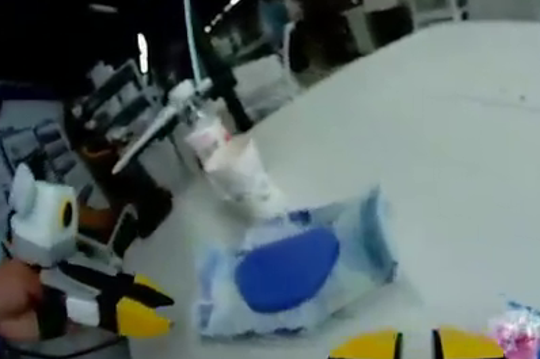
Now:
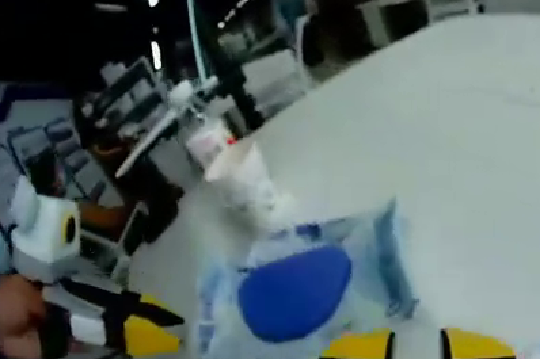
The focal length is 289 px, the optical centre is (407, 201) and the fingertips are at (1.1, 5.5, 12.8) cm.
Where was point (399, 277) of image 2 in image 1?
[381, 248]
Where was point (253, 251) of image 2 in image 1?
[248, 236]
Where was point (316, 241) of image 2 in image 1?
[307, 225]
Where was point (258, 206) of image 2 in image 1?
[253, 197]
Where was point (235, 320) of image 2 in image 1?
[232, 297]
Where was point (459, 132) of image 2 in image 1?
[438, 130]
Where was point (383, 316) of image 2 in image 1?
[367, 282]
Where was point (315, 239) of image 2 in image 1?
[306, 223]
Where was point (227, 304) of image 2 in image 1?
[225, 284]
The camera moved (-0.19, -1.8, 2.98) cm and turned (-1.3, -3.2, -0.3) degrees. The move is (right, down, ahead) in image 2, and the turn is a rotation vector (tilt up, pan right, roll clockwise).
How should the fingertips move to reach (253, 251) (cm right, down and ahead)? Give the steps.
Same point in image 1: (248, 236)
Lens distortion: too large to triangulate
Depth ≈ 24.1 cm
Right of the camera ≈ -14.5 cm
Down from the camera ≈ 4.7 cm
Offset = (right, down, depth) - fingertips = (-14.5, 4.7, 24.1) - (1.1, 5.5, 12.8) = (-15.6, -0.8, 11.3) cm
Would closing now pinch that exact spot? no
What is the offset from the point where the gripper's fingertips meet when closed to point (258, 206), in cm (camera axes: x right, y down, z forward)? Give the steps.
Same point in image 1: (253, 197)
Lens distortion: too large to triangulate
Depth ≈ 26.1 cm
Right of the camera ≈ -14.8 cm
Down from the camera ≈ 0.5 cm
Offset = (right, down, depth) - fingertips = (-14.8, 0.5, 26.1) - (1.1, 5.5, 12.8) = (-15.9, -5.0, 13.3) cm
Would closing now pinch that exact spot? no
